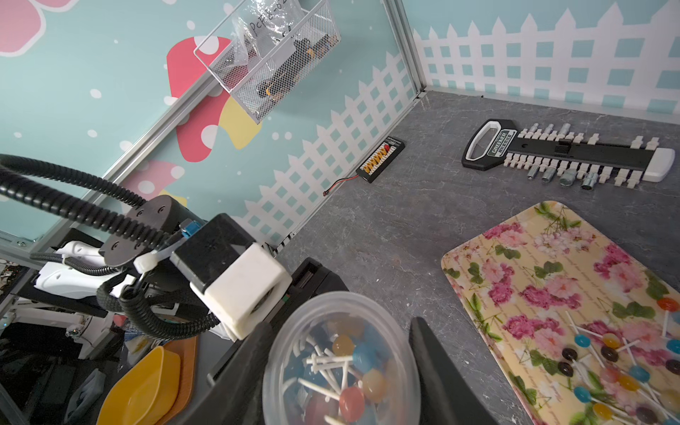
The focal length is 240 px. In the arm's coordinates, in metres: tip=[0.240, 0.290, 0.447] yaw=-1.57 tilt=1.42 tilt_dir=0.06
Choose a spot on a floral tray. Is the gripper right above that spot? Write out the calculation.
Floral tray: at (539, 272)
Going straight down, the gripper lands at: (336, 341)
Offset right in the picture ≈ 0.207 m
Offset up in the picture ≈ 0.189 m
Picture right, in the arm's axes = (cos(yaw), sin(yaw)) = (cos(-1.57), sin(-1.57)) = (0.001, -1.000)
Picture up, in the arm's axes = (-sin(yaw), cos(yaw)) = (1.000, 0.001)
Move = offset right × picture right + offset up × picture up = 0.207 × (0.001, -1.000) + 0.189 × (1.000, 0.001) = (0.189, -0.207) m
New position = tip + move = (0.240, 0.290) + (0.189, -0.207) = (0.429, 0.083) m
Length of the move = √(0.189² + (-0.207)²) = 0.280 m
Lined up (within 0.02 m)? 0.280 ≥ 0.02, so no
